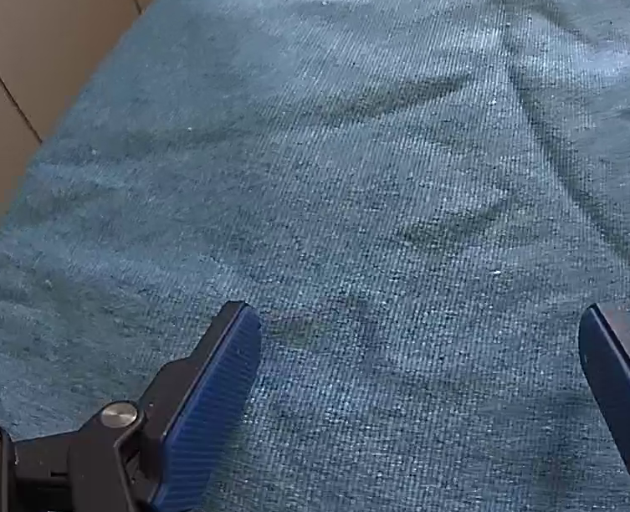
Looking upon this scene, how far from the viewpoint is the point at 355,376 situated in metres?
0.125

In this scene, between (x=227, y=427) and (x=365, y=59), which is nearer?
(x=227, y=427)

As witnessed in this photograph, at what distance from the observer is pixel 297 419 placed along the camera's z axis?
121mm

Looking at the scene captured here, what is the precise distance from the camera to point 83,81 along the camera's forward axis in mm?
958

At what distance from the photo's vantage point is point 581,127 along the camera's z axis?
15.3cm

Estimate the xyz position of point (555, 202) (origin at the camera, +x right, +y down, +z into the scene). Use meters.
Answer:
(0.072, -0.015, 0.142)

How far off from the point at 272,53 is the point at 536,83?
0.097 m

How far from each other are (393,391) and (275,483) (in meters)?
0.037

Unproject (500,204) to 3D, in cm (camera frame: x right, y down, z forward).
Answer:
(5.4, -1.5, 14.3)

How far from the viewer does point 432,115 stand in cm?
15.9

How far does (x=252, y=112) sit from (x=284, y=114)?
0.036 ft

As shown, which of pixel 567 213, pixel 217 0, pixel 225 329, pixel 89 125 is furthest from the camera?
pixel 217 0

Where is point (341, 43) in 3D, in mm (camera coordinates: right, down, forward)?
(8, -77, 177)

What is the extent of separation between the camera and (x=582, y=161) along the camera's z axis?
0.147m

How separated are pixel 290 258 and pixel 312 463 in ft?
0.179

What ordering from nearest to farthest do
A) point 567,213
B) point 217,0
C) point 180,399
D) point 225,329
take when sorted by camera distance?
point 180,399, point 225,329, point 567,213, point 217,0

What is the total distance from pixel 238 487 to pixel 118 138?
0.378ft

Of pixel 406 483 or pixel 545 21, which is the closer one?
pixel 406 483

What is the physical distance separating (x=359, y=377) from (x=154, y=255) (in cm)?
6.6

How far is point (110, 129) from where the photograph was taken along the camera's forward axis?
0.543 ft

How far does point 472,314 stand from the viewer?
13.0 cm

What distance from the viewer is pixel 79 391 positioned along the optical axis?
128mm

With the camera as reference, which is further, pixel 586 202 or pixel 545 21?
pixel 545 21
